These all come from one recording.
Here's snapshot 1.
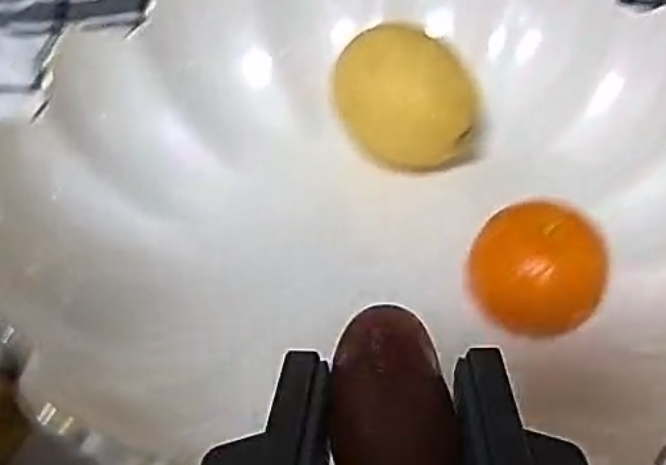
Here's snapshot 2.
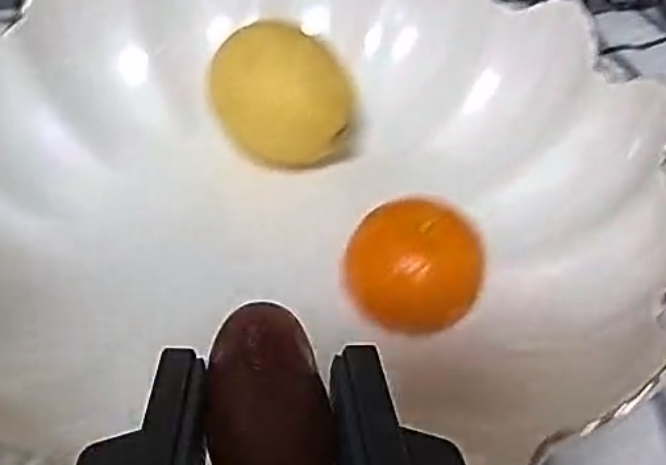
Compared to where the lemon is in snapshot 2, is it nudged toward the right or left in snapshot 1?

right

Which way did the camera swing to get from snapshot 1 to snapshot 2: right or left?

right

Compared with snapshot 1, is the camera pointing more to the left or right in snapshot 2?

right

